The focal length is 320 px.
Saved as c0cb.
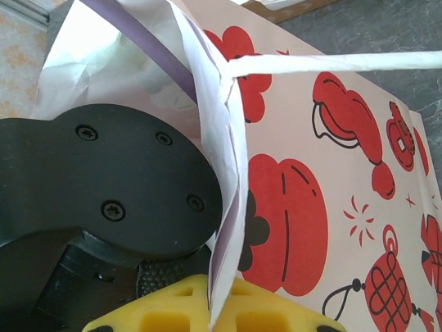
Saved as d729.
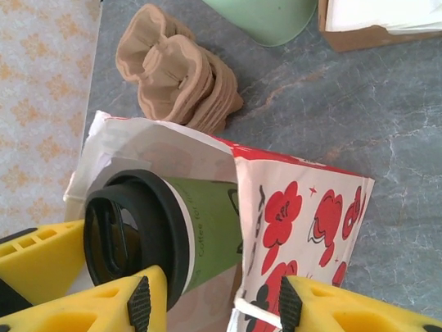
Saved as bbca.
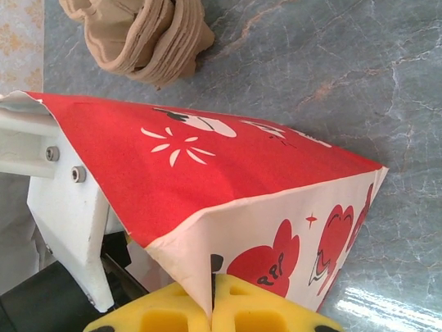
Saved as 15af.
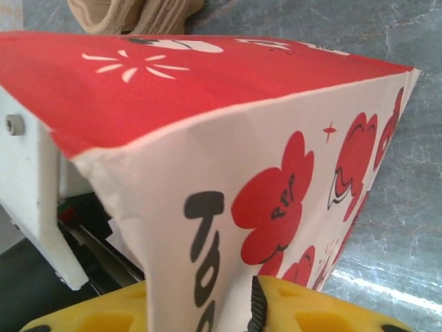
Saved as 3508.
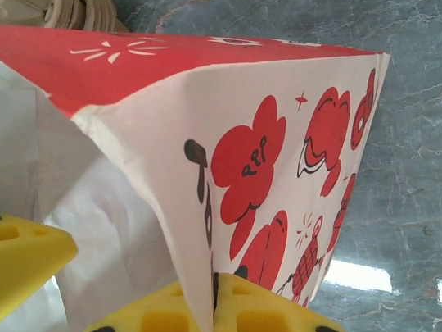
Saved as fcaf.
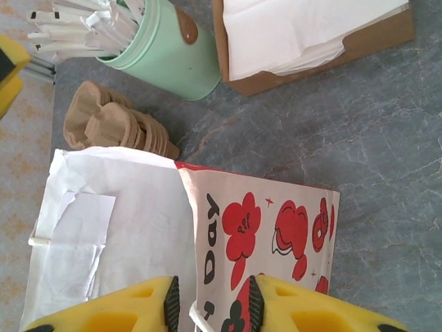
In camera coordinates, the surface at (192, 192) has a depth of 5.6 inches.
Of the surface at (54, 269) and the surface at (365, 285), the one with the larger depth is the surface at (365, 285).
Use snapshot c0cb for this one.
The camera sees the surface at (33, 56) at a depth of 30.9 inches.
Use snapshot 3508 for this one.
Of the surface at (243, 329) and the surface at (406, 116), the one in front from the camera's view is the surface at (243, 329).
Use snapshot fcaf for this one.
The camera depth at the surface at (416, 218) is 12.3 inches.
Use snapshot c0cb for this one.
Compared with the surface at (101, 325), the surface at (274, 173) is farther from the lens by 3.2 inches.
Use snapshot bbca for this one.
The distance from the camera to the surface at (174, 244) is 2.7 inches.
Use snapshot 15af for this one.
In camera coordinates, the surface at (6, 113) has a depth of 3.4 inches.
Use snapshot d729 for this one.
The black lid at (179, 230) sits 6.5 inches from the camera.
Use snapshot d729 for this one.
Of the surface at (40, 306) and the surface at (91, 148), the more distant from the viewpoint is the surface at (91, 148).
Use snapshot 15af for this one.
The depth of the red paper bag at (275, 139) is 3.3 inches.
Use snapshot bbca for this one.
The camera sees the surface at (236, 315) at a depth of 2.7 inches.
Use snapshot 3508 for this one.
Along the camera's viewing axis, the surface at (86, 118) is 1.8 inches out.
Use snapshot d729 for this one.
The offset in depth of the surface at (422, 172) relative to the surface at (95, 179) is 4.1 inches.
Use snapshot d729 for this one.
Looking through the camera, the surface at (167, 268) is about 6.5 inches away.
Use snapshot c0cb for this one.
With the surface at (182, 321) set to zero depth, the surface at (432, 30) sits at 8.5 inches.
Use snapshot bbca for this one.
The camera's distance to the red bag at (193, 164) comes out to 3.7 inches.
